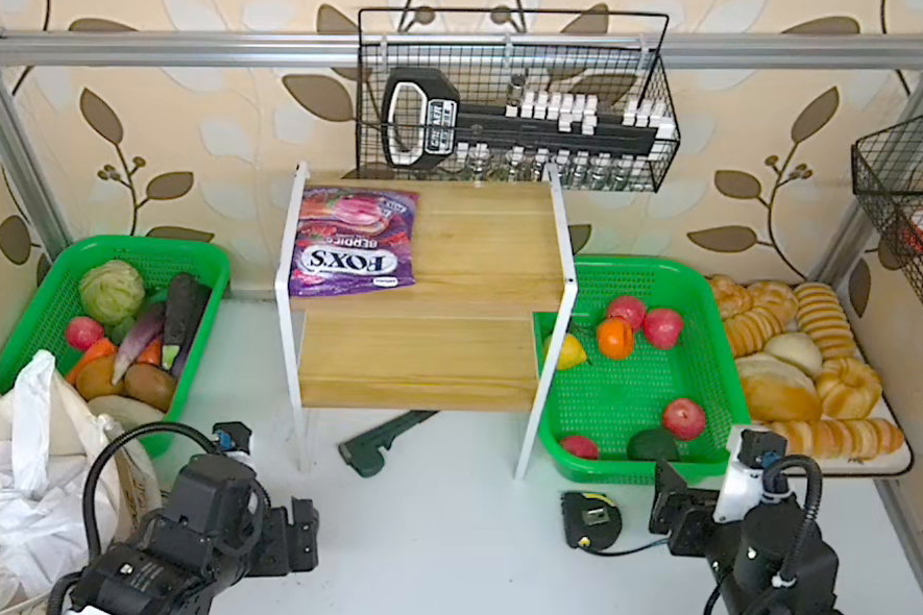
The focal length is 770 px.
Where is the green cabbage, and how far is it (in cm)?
(111, 291), 112.5 cm
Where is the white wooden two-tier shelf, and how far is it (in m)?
(389, 295), 0.764 m
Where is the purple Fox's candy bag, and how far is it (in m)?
(337, 247), 0.780 m
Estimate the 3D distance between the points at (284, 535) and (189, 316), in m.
0.508
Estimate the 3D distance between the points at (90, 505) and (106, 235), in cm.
63.0
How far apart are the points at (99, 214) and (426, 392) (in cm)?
58.9
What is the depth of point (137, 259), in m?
1.183
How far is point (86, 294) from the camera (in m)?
1.138
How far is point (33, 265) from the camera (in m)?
1.135
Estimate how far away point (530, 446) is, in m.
0.950
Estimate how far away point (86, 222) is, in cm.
116.0
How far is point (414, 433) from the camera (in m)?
1.066
